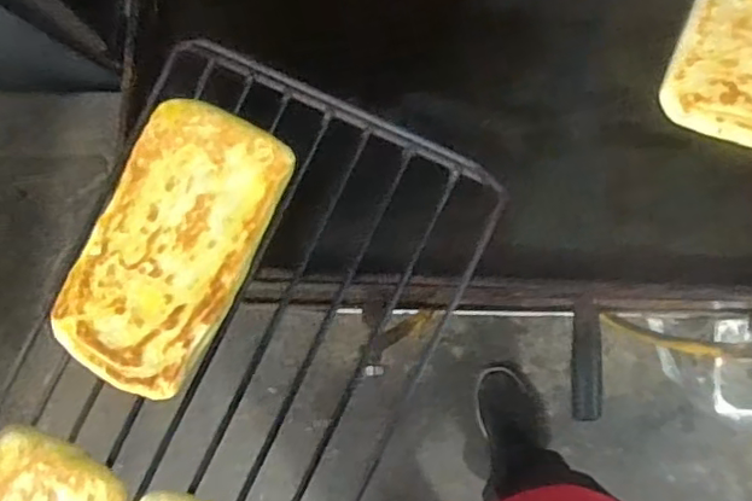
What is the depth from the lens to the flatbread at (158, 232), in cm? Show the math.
Edges: (237, 116), (100, 381)
True span across the line of sight ≈ 18.3 cm
Apparent span = √((237 - 100)² + (381 - 116)²) = 298 px
Focal length ≈ 700 px
Distance from the camera = focal length · true span / apparent span = 700 · 18.3 / 298 = 43.0 cm
